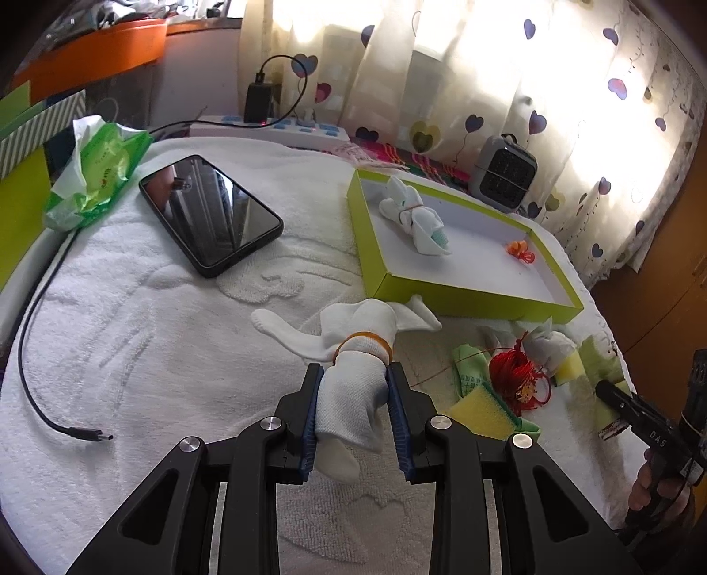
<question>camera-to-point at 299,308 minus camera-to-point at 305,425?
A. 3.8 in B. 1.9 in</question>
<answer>A.</answer>
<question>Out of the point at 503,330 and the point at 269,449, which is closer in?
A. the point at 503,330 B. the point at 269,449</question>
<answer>B.</answer>
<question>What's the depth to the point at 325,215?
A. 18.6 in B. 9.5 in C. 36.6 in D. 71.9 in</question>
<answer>B.</answer>
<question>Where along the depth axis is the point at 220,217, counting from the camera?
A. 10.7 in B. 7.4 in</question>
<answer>B.</answer>
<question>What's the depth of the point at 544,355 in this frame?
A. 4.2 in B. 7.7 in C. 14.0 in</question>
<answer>B.</answer>
